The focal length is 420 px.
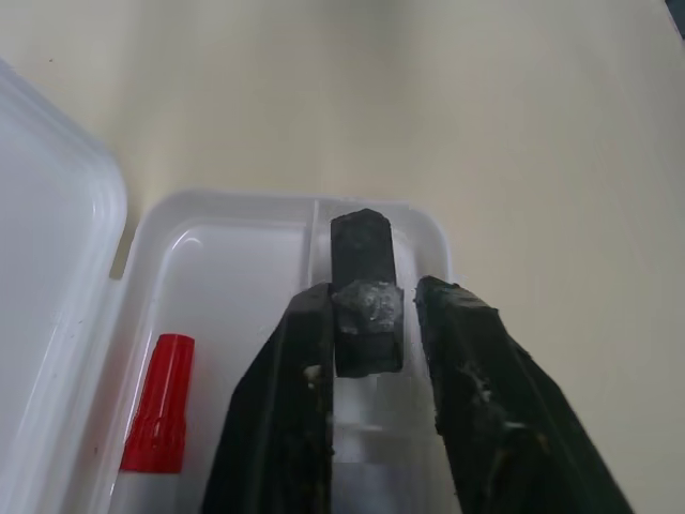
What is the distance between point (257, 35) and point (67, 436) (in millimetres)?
183

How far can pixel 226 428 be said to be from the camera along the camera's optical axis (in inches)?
2.44

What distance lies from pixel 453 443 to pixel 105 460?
10.4 cm

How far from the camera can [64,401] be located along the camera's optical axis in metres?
0.113

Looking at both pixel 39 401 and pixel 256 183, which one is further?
pixel 256 183

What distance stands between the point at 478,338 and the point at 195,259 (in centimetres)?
10.7

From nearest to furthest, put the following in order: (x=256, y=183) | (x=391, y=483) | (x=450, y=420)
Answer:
1. (x=450, y=420)
2. (x=391, y=483)
3. (x=256, y=183)

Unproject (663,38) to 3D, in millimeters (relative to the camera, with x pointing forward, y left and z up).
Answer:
(212, -158, 109)

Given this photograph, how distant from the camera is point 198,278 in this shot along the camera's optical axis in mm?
145

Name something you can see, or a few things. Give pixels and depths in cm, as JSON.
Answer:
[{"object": "pencil case", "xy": [202, 231], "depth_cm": 15.2}]

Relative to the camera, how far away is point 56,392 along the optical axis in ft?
0.373

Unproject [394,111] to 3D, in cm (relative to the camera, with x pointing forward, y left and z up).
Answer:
(18.4, -2.1, 6.3)

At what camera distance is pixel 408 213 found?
150 mm

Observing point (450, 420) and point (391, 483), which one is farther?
point (391, 483)

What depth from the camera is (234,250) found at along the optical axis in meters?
0.149

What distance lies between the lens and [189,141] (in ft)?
0.572

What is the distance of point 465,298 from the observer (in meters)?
0.084
